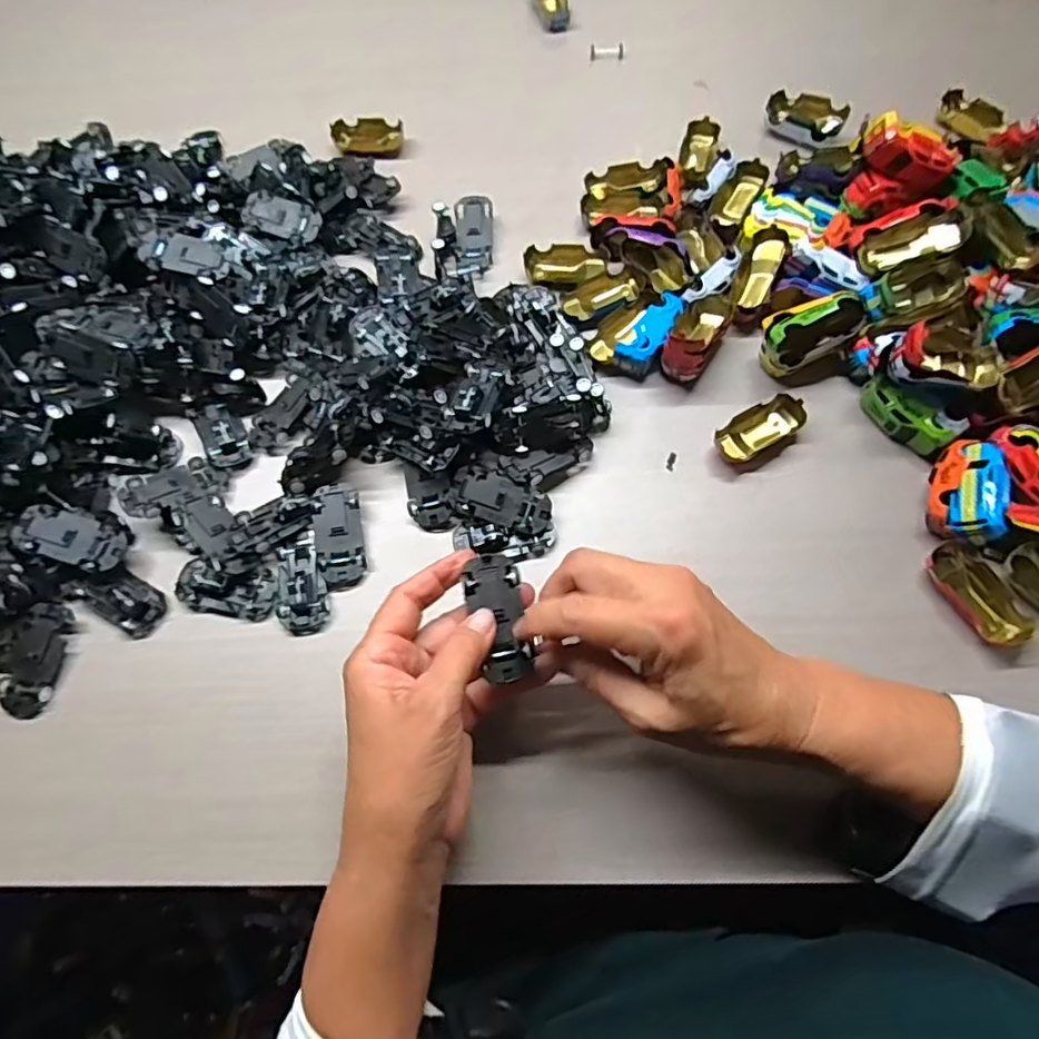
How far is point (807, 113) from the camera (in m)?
0.516
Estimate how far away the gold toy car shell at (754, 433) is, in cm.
42.2
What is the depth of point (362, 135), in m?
0.546
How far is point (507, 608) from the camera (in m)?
0.321
